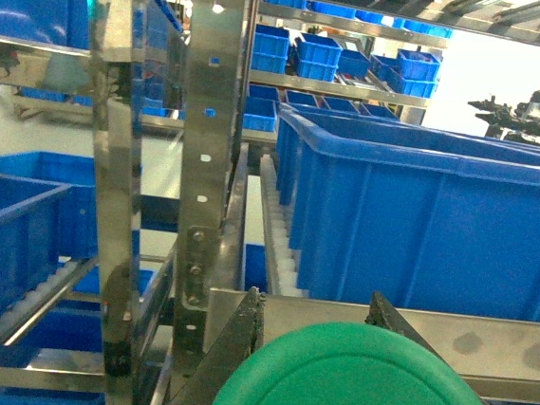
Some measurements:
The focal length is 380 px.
Q: What's the distance to the steel shelf rail near (500,335) from the camera position in inches?
A: I'd say 14.3 in.
Q: What's the camera depth reading for the green button near (346,387) in inches?
A: That's 2.3 in.
Q: what is distance between the steel shelf rail near (500,335) and the surface at (289,238)
Report lengths in inches.
A: Best guess: 10.5 in.
